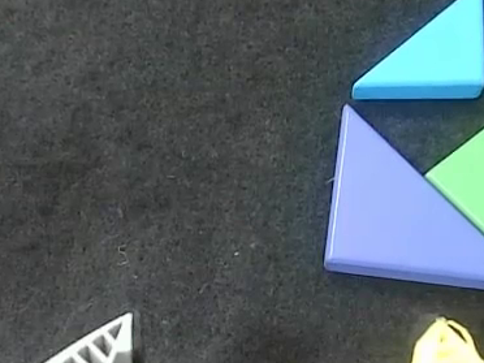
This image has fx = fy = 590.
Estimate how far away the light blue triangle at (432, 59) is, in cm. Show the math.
Actual size ≈ 2.2 cm
Endpoints: (413, 35), (463, 98)
Size in pixels = √((463 - 413)² + (98 - 35)²) = 80 px
Depth = focal length × actual size / size in pixels = 590 × 2.2 / 80 = 16.2 cm
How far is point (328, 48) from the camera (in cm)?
18.0
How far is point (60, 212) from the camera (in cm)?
18.0
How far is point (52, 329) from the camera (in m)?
0.168
